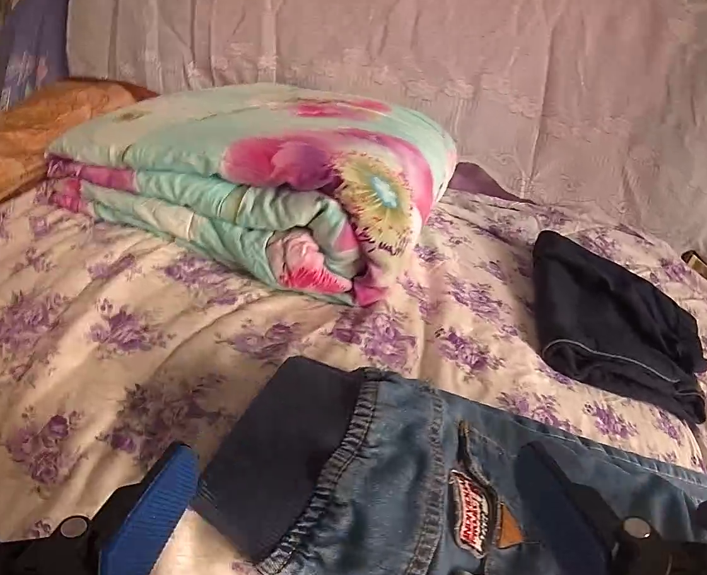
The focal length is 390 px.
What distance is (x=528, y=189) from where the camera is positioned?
0.612 meters

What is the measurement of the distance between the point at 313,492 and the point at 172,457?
6.0 cm

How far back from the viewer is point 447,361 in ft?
0.972

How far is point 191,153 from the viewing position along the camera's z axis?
303 mm

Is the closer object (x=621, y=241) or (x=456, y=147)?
(x=621, y=241)

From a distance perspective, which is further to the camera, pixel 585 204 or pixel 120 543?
pixel 585 204

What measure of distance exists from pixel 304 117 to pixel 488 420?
14.53 inches

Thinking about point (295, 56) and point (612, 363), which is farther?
point (295, 56)

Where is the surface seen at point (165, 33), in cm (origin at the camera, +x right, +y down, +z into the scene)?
(-37.0, -52.5, 59.3)

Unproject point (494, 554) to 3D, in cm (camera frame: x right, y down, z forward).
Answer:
(6.4, 11.7, 13.5)

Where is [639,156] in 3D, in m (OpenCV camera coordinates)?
(0.468, -0.236, 0.491)

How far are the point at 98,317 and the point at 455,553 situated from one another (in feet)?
0.850

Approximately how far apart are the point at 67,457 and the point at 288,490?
130 millimetres

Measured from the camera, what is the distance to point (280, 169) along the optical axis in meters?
0.288

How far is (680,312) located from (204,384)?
563 millimetres

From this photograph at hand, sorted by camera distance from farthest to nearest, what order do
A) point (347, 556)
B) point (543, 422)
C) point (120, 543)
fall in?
point (543, 422) → point (347, 556) → point (120, 543)

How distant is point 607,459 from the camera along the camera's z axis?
21.5cm

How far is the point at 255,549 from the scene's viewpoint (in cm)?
11.8

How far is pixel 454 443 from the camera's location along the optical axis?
179 mm

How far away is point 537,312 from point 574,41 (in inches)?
18.46

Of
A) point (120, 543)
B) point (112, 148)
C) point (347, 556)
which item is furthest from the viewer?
point (112, 148)

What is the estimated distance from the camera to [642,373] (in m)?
0.330

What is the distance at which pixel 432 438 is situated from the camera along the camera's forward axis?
0.165 m
